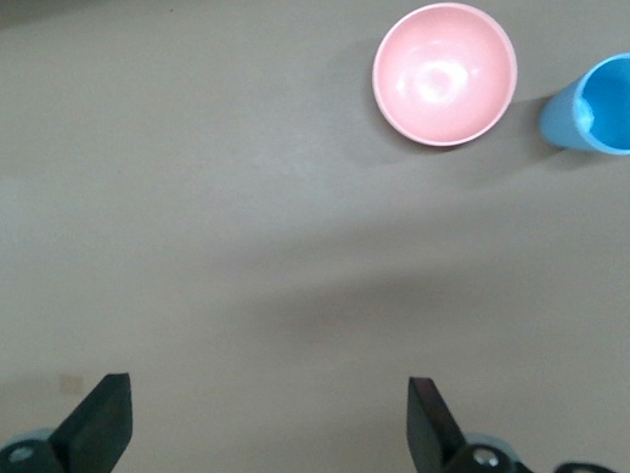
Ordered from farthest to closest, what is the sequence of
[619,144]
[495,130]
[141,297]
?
[141,297]
[495,130]
[619,144]

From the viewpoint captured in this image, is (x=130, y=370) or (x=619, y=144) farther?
(x=130, y=370)

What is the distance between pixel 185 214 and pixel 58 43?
243mm

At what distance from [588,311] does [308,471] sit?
0.364 m

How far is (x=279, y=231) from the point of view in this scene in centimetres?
52.8

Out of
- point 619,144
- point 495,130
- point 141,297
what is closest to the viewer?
point 619,144

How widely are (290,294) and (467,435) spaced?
0.847ft

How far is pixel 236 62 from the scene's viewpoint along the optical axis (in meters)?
0.510

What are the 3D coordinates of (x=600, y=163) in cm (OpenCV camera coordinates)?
(30.7, -7.9, 50.6)

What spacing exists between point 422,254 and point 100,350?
15.37 inches

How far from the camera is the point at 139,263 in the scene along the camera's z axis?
0.539 m

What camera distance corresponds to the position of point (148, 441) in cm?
56.4

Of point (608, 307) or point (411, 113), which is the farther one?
point (608, 307)

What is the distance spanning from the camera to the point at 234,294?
538 mm

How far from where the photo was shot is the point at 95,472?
126 mm

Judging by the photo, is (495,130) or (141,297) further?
(141,297)

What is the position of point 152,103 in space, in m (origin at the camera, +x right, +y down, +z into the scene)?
(-0.183, -0.149, 0.518)

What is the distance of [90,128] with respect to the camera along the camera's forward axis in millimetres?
524

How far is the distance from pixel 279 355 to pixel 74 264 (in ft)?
0.855

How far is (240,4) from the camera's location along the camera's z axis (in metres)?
0.502

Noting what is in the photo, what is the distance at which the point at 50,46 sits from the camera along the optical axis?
516mm

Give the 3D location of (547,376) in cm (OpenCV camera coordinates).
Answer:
(25.9, 15.6, 53.4)

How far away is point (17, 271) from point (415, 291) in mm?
464
